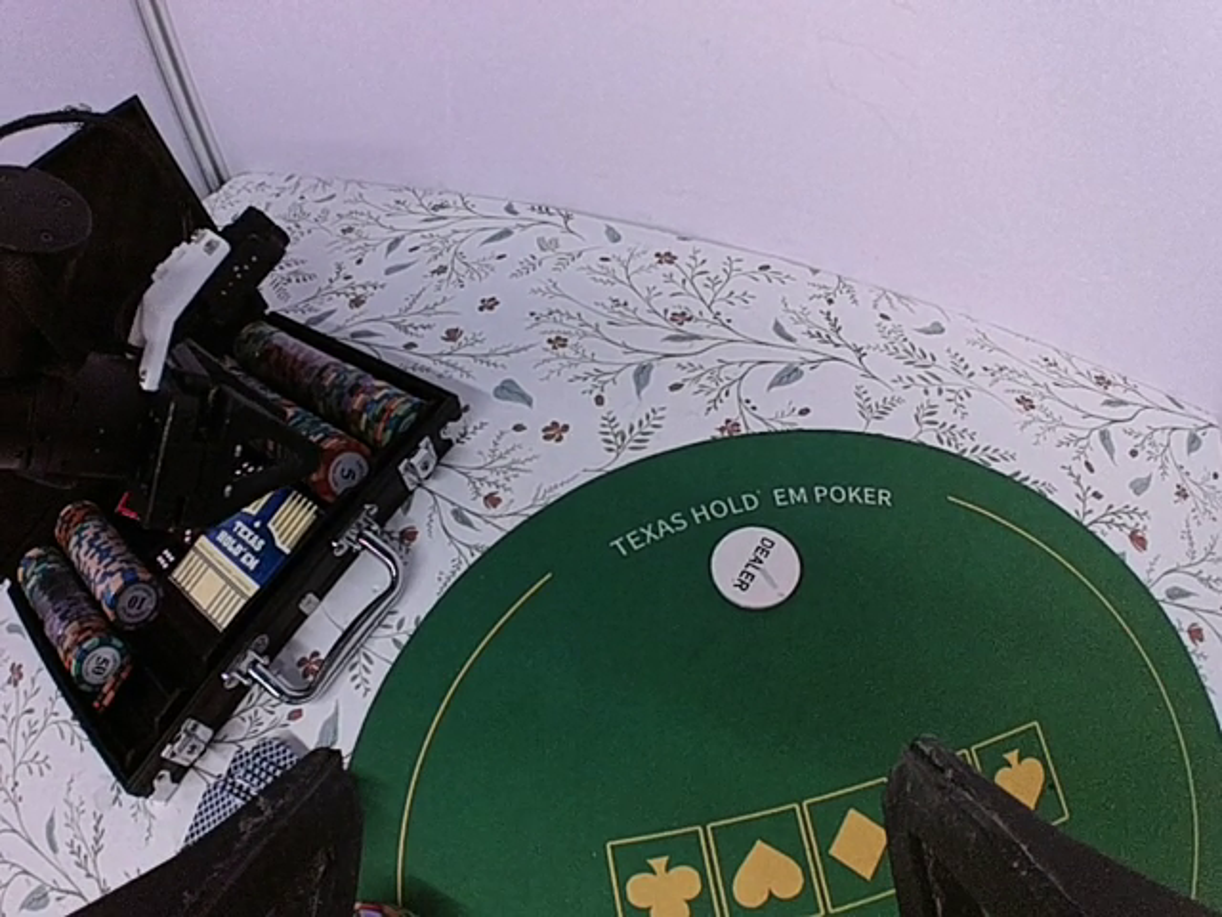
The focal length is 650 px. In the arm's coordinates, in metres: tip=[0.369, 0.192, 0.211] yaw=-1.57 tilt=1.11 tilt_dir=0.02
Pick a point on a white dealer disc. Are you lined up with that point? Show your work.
White dealer disc: pixel (757, 564)
Spot straight below the gripper: (644, 856)
Error right in the image ≈ 0.064 m
Error up in the image ≈ 0.145 m
Image right, in the arm's axes = (cos(yaw), sin(yaw)) = (cos(-1.57), sin(-1.57)) = (0.001, -1.000)
Image up, in the arm's axes = (-sin(yaw), cos(yaw)) = (1.000, 0.001)
Move = error right · image right + error up · image up = 0.064 · (0.001, -1.000) + 0.145 · (1.000, 0.001) = (0.145, -0.064) m
Target = tip + move = (0.369, 0.192) + (0.145, -0.064) = (0.514, 0.128) m
Length of the move = √(0.145² + (-0.064)²) = 0.158 m
Lined up (within 0.02 m)? 0.158 ≥ 0.02, so no
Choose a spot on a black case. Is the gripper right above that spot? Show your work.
Black case: pixel (163, 717)
Spot straight below the gripper: (644, 856)
Error right in the image ≈ -0.238 m
Error up in the image ≈ 0.041 m
Image right, in the arm's axes = (cos(yaw), sin(yaw)) = (cos(-1.57), sin(-1.57)) = (0.001, -1.000)
Image up, in the arm's axes = (-sin(yaw), cos(yaw)) = (1.000, 0.001)
Move = error right · image right + error up · image up = -0.238 · (0.001, -1.000) + 0.041 · (1.000, 0.001) = (0.041, 0.238) m
Target = tip + move = (0.369, 0.192) + (0.041, 0.238) = (0.410, 0.430) m
Length of the move = √(0.041² + 0.238²) = 0.242 m
Lined up (within 0.02 m)? 0.242 ≥ 0.02, so no
